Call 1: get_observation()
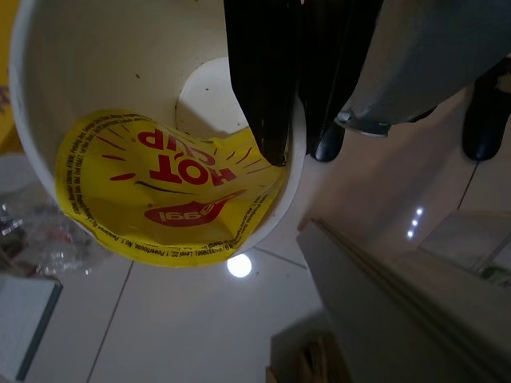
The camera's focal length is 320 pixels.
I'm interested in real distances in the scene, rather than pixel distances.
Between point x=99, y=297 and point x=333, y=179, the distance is 0.58m.
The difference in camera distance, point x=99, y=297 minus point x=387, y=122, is 0.36m.
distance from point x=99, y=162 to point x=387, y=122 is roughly 0.30m
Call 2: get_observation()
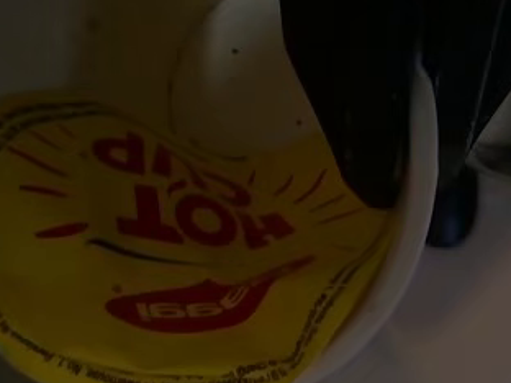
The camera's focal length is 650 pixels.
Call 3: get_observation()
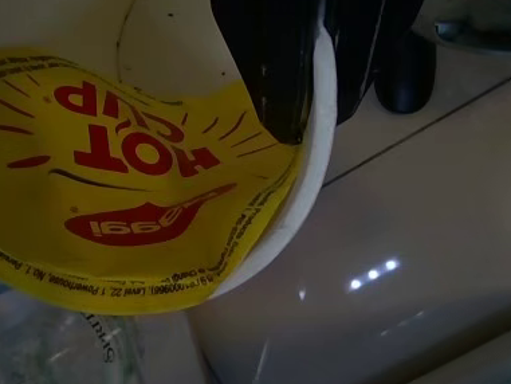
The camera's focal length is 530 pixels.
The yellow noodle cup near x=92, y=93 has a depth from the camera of 0.15m.
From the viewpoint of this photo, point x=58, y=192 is 0.12m away.
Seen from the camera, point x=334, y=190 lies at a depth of 0.67m.
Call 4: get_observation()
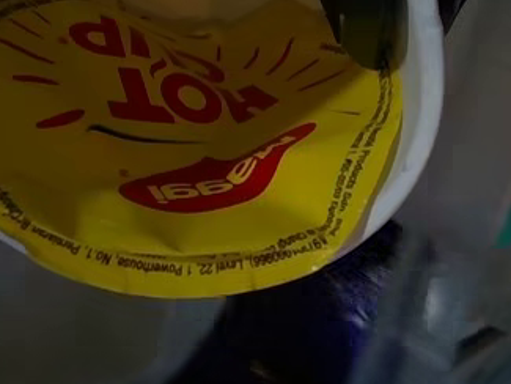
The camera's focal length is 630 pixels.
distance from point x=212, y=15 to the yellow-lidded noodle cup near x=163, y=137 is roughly 0.06m
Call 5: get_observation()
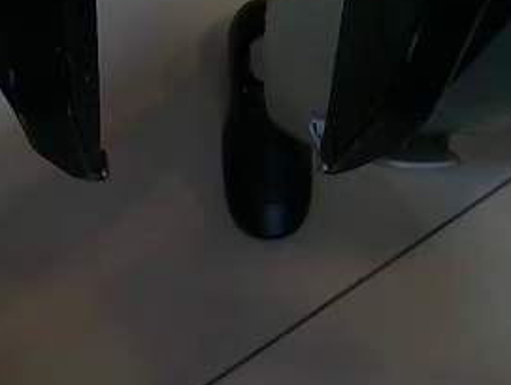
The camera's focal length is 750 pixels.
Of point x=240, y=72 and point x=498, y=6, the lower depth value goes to point x=498, y=6.
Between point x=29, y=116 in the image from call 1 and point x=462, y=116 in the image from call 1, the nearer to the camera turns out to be point x=29, y=116 in the image from call 1.
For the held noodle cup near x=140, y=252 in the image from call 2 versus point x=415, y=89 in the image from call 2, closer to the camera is point x=415, y=89 in the image from call 2.
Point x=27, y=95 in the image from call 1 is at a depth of 0.10m.
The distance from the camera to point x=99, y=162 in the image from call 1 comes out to 0.11m.
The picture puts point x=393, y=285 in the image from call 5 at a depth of 0.65m.
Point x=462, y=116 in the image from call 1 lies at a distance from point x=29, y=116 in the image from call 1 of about 0.77m.
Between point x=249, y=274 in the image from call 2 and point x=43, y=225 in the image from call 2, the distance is 0.03m.
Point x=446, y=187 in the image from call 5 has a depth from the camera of 0.66m.
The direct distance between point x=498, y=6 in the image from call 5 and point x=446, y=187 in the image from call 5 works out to 0.60m.
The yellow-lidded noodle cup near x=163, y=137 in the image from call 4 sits 0.13m from the camera.
